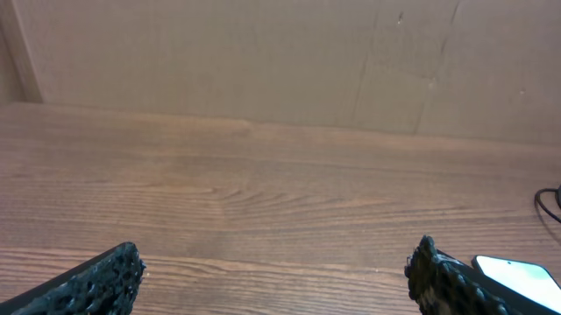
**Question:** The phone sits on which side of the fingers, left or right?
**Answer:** right

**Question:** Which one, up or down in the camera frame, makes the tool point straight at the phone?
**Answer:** down

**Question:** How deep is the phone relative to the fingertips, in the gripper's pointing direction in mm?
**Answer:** 144 millimeters

